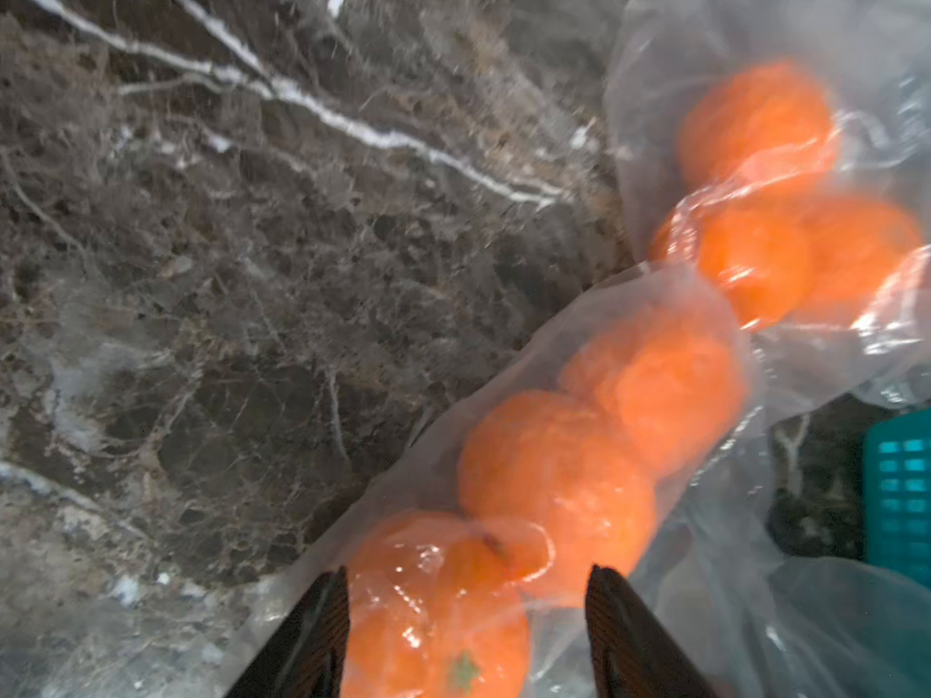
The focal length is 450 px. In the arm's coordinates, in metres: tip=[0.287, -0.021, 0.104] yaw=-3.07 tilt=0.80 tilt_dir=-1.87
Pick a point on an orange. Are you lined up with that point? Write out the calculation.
Orange: at (554, 477)
Spot straight below the gripper: (406, 550)
Gap right in the picture ≈ 0.046 m
Gap up in the picture ≈ 0.020 m
Picture right, in the arm's axes = (cos(yaw), sin(yaw)) = (cos(-3.07), sin(-3.07)) = (-0.997, -0.072)
Picture up, in the arm's axes = (-sin(yaw), cos(yaw)) = (0.072, -0.997)
Move = gap right × picture right + gap up × picture up = 0.046 × (-0.997, -0.072) + 0.020 × (0.072, -0.997) = (-0.044, -0.023) m
Goal = tip + move = (0.287, -0.021) + (-0.044, -0.023) = (0.243, -0.044) m
Length of the move = √((-0.044)² + (-0.023)²) = 0.050 m
Lined up (within 0.02 m)? 0.050 ≥ 0.02, so no
